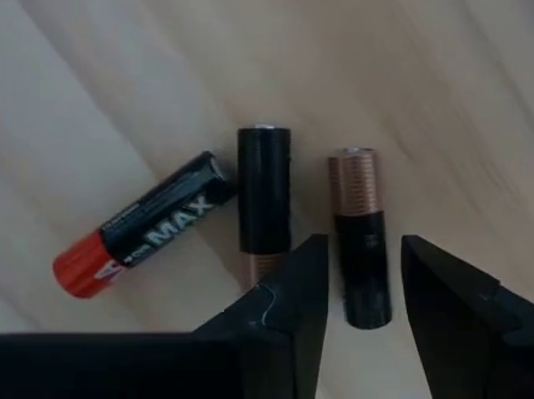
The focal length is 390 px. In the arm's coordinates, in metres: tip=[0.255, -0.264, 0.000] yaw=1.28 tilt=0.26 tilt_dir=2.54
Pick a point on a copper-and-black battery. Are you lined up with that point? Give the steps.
Copper-and-black battery: at (356, 236)
Going straight down, the gripper lands at: (361, 250)
Gap right in the image ~ -0.001 m
Gap up in the image ~ 0.004 m
Image right, in the arm's axes = (cos(yaw), sin(yaw)) = (cos(1.28), sin(1.28)) = (0.287, 0.958)
Image up, in the arm's axes = (-sin(yaw), cos(yaw)) = (-0.958, 0.287)
Move = gap right * image right + gap up * image up = -0.001 * (0.287, 0.958) + 0.004 * (-0.958, 0.287) = (-0.004, 0.000) m
Target = tip + move = (0.255, -0.264) + (-0.004, 0.000) = (0.251, -0.264) m
Length of the move = sqrt((-0.004)**2 + 0.000**2) = 0.004 m
Lined up (within 0.02 m)? 0.004 < 0.02, so yes
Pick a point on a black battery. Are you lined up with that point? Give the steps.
Black battery: at (263, 194)
Going straight down, the gripper lands at: (361, 250)
Gap right in the image ~ -0.026 m
Gap up in the image ~ 0.016 m
Image right, in the arm's axes = (cos(yaw), sin(yaw)) = (cos(1.28), sin(1.28)) = (0.287, 0.958)
Image up, in the arm's axes = (-sin(yaw), cos(yaw)) = (-0.958, 0.287)
Move = gap right * image right + gap up * image up = -0.026 * (0.287, 0.958) + 0.016 * (-0.958, 0.287) = (-0.023, -0.020) m
Target = tip + move = (0.255, -0.264) + (-0.023, -0.020) = (0.232, -0.284) m
Length of the move = sqrt((-0.023)**2 + (-0.020)**2) = 0.030 m
Lined up (within 0.02 m)? 0.030 >= 0.02, so no
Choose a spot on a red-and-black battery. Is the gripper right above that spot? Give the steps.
Red-and-black battery: at (147, 241)
Going straight down, the gripper lands at: (361, 250)
Gap right in the image ~ -0.057 m
Gap up in the image ~ 0.004 m
Image right, in the arm's axes = (cos(yaw), sin(yaw)) = (cos(1.28), sin(1.28)) = (0.287, 0.958)
Image up, in the arm's axes = (-sin(yaw), cos(yaw)) = (-0.958, 0.287)
Move = gap right * image right + gap up * image up = -0.057 * (0.287, 0.958) + 0.004 * (-0.958, 0.287) = (-0.020, -0.053) m
Target = tip + move = (0.255, -0.264) + (-0.020, -0.053) = (0.235, -0.317) m
Length of the move = sqrt((-0.020)**2 + (-0.053)**2) = 0.057 m
Lined up (within 0.02 m)? 0.057 >= 0.02, so no
